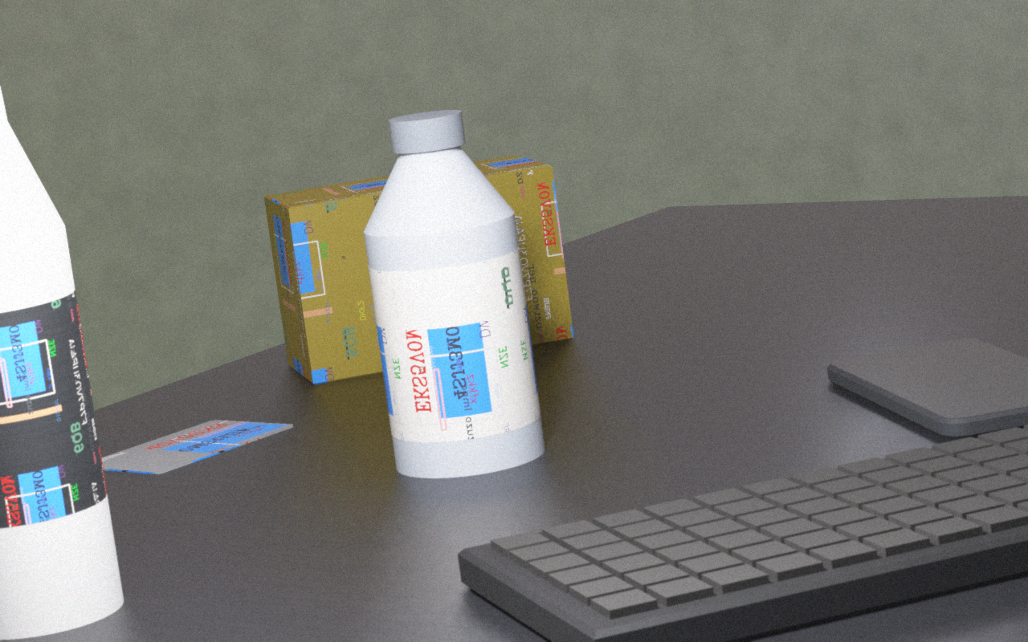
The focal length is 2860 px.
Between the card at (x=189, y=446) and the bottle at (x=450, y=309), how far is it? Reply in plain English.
~191 millimeters
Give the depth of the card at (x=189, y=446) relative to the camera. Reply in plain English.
The card at (x=189, y=446) sits about 1281 millimeters away.
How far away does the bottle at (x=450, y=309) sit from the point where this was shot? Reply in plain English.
Close to 1146 millimeters.
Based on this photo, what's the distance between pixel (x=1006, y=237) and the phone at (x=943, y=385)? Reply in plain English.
They're about 401 millimeters apart.
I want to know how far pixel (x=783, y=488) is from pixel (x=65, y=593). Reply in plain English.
It's about 254 millimeters.
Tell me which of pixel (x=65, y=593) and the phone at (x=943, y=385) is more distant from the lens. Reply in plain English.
The phone at (x=943, y=385), by depth.
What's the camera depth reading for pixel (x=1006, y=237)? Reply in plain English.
Roughly 1556 millimeters from the viewpoint.
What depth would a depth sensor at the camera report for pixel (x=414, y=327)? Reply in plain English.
Roughly 1151 millimeters from the viewpoint.
